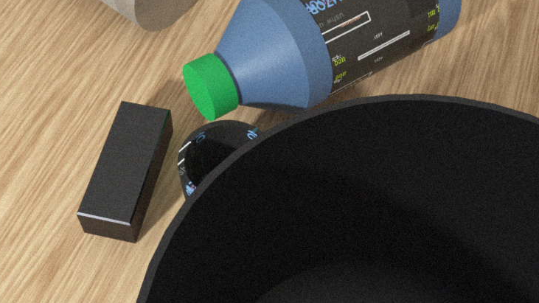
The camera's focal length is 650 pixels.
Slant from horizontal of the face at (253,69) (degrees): 51 deg
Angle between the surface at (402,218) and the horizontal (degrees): 78 deg
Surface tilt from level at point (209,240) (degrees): 87 deg
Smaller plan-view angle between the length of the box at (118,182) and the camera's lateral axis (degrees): 79 deg
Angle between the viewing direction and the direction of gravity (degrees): 33 deg
